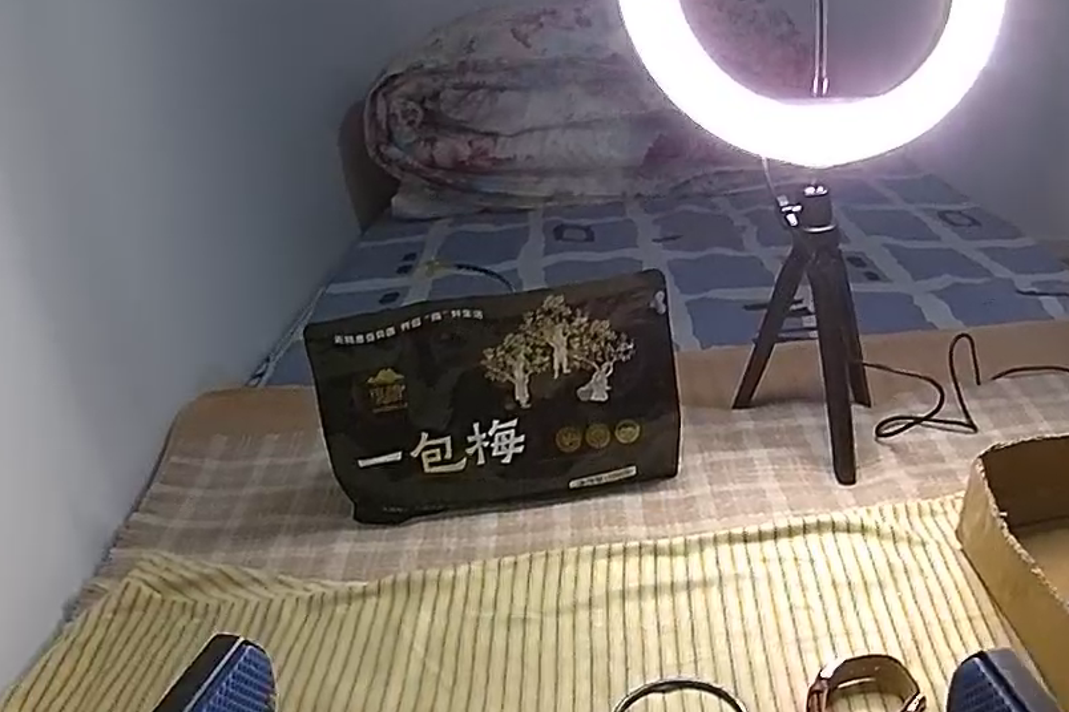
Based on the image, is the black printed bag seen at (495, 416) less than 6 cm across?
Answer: No
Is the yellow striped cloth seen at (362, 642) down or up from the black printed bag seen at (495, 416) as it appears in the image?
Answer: down
